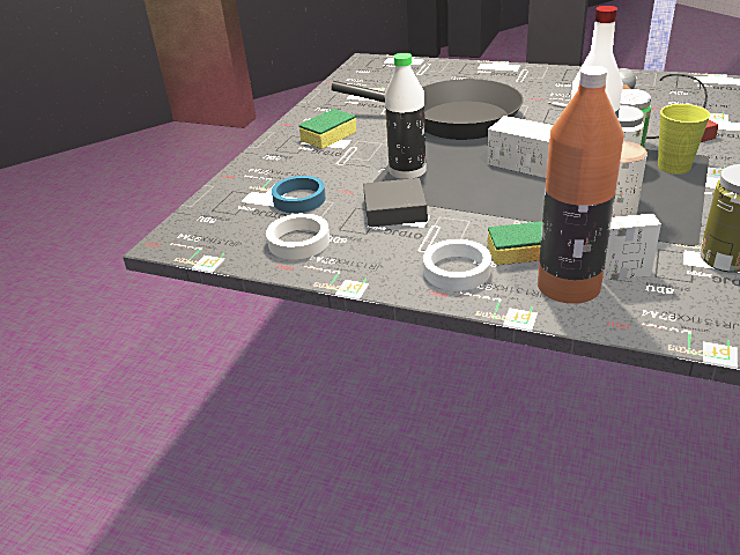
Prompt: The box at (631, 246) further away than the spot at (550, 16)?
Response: no

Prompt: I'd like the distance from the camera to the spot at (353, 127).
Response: approximately 1.47 meters

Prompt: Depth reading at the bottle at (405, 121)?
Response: approximately 1.24 meters

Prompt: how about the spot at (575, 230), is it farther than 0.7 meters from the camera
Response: yes

